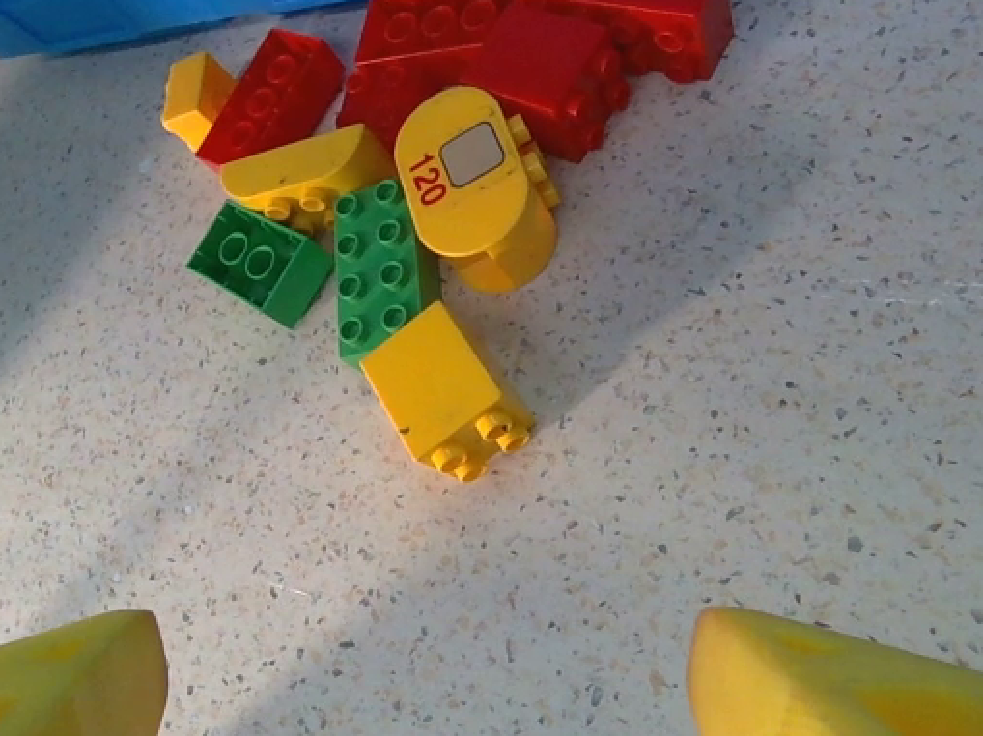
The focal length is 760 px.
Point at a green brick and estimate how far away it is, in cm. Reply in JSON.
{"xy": [259, 259], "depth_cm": 28.4}
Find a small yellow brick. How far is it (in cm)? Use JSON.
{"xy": [199, 82], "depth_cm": 31.2}
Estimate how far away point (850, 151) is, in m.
0.217
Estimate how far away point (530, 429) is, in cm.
23.5
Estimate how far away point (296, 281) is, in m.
0.275
